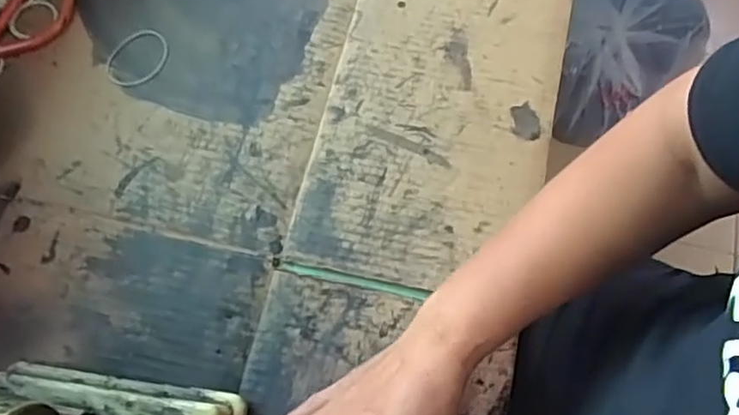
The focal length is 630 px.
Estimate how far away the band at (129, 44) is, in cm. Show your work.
Opposite edges: (112, 81), (164, 37)
Physical size ≈ 6.1 cm
Size in the image = √((164 - 112)² + (81 - 37)²) = 68 px
Distance = focal length · physical size / size in the image = 630 · 6.1 / 68 = 56.5 cm
